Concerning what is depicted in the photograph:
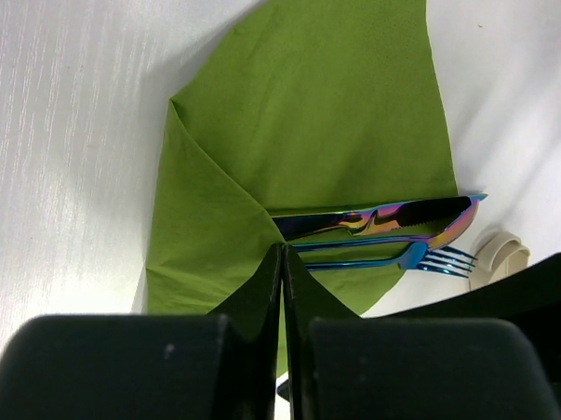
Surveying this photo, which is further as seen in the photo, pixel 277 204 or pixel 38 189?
pixel 277 204

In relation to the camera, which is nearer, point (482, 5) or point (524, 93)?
point (482, 5)

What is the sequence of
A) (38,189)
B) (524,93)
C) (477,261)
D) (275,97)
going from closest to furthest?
(38,189) < (275,97) < (524,93) < (477,261)

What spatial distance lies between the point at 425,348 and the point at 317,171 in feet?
0.472

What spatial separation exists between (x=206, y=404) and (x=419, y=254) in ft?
0.770

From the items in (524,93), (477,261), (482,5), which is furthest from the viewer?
(477,261)

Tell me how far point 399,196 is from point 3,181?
18.2cm

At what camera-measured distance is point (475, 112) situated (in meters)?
0.204

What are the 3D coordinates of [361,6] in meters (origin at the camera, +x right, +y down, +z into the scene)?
(0.031, -0.079, 0.139)

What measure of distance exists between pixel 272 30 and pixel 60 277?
12.3cm

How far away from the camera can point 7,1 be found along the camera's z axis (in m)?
0.097

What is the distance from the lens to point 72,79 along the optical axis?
11.2cm

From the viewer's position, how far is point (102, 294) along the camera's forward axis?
0.154 m

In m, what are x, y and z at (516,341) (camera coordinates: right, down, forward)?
(0.022, 0.012, 0.033)

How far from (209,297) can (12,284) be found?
78mm

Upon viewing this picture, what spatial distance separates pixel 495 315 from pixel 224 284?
0.117m

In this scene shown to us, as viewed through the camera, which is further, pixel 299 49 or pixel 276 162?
pixel 276 162

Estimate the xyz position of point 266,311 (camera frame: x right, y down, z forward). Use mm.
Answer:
(-3, 23, 82)

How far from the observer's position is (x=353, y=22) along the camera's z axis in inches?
5.58

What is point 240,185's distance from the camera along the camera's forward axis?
15.6 centimetres

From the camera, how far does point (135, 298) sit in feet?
0.535

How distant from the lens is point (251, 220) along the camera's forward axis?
162 mm

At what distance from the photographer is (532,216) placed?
30.4 cm
